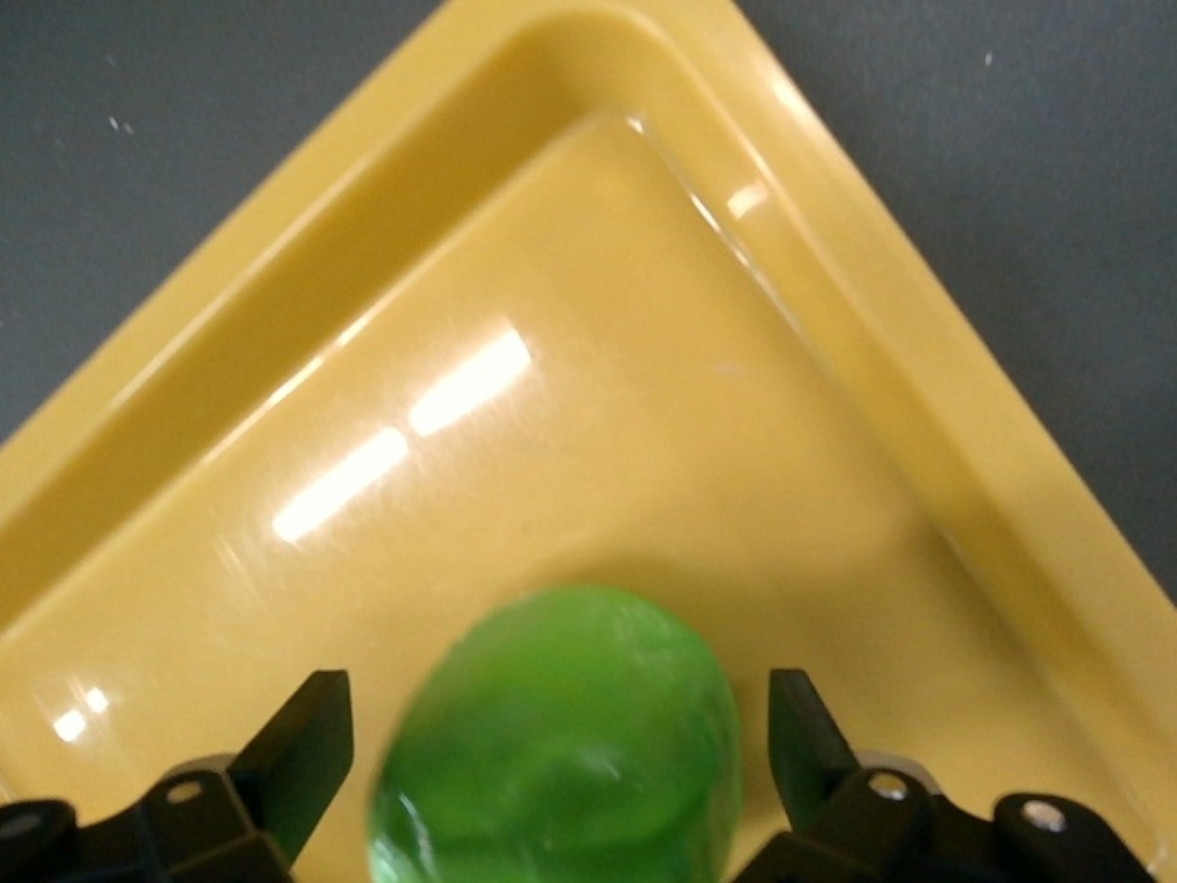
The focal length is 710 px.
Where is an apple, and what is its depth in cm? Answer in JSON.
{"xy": [561, 747], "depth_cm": 12.5}
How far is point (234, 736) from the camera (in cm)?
20.4
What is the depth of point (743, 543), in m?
0.167
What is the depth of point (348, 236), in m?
0.161
